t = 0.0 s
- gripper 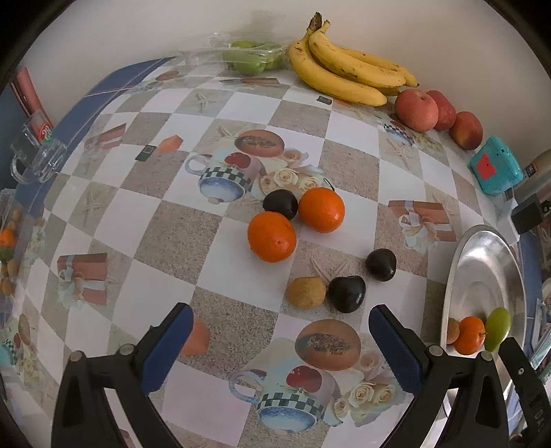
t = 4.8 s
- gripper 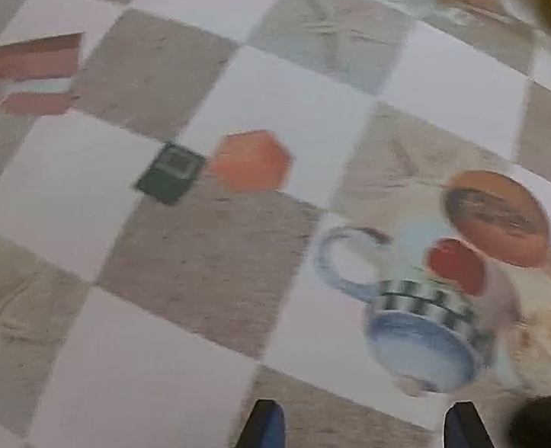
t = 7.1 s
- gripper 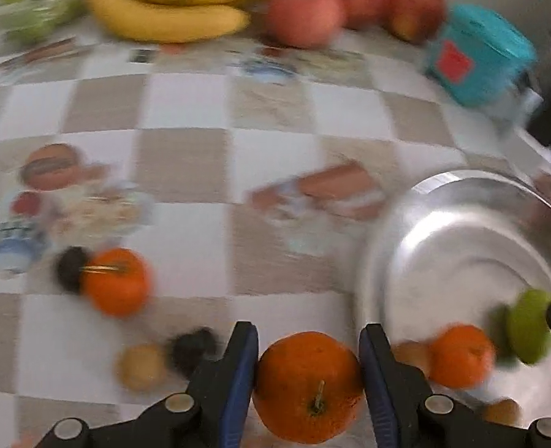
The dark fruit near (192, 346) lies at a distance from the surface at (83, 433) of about 11.1 centimetres.
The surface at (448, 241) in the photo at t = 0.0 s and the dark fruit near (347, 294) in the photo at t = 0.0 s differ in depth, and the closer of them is the dark fruit near (347, 294) in the photo at t = 0.0 s.
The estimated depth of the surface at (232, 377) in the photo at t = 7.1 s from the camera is 8.8 centimetres.
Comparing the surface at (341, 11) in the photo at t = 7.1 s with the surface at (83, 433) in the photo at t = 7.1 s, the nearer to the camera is the surface at (83, 433) in the photo at t = 7.1 s.
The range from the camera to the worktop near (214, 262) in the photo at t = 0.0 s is 15.9 centimetres.
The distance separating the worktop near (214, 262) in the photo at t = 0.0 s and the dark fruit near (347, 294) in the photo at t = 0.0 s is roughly 10.2 centimetres.
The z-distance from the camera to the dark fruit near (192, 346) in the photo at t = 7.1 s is 17.5 centimetres.
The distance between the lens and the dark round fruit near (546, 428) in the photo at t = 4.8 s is 12.8 centimetres.
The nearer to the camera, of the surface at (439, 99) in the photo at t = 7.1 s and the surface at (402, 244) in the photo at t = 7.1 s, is the surface at (402, 244) in the photo at t = 7.1 s.
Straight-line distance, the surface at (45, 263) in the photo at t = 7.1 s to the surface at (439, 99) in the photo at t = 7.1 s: 36.0 centimetres.
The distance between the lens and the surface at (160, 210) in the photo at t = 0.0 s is 17.0 centimetres.
